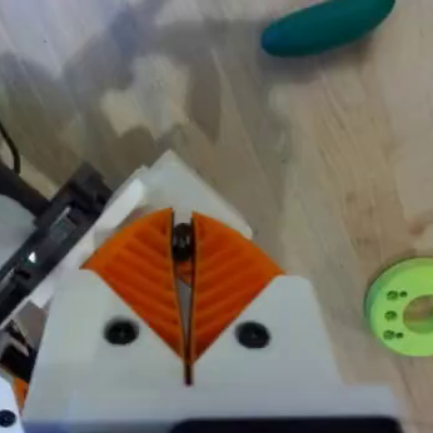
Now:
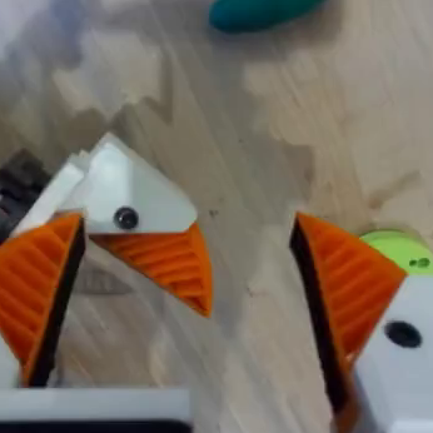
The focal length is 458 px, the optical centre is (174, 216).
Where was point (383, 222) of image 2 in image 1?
[424, 249]
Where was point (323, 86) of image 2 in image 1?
[369, 112]
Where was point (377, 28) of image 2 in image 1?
[425, 56]
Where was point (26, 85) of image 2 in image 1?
[81, 102]
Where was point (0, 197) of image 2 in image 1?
[68, 208]
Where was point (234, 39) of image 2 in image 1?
[283, 64]
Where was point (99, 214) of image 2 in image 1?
hidden
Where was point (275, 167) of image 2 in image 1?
[318, 189]
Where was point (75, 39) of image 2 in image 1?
[130, 59]
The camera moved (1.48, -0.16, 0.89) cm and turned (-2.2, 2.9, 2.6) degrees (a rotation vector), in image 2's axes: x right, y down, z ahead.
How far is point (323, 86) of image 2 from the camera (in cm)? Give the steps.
Same point in image 1: (369, 112)
Lens distortion: small
Corrected for the turn = (369, 112) rotated by (2.2, -2.9, -2.6) degrees = (339, 87)
Shift in x = 339 - 323 = 16 px
Pixels from centre = 339 - 174 = 165 px
Depth = (focal length × move right - pixels from centre × move ahead) / shift = (458 × 1.48 - 165 × 0.89) / 16 = (677.84 - 146.85) / 16 = 530.99 / 16 = 33.2 cm
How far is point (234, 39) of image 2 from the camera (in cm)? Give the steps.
Same point in image 1: (283, 64)
Lens distortion: small
Corrected for the turn = (283, 64) rotated by (2.2, -2.9, -2.6) degrees = (253, 42)
Shift in x = 253 - 234 = 19 px
Pixels from centre = 253 - 174 = 79 px
Depth = (focal length × move right - pixels from centre × move ahead) / shift = (458 × 1.48 - 79 × 0.89) / 19 = (677.84 - 70.31) / 19 = 607.53 / 19 = 32.0 cm
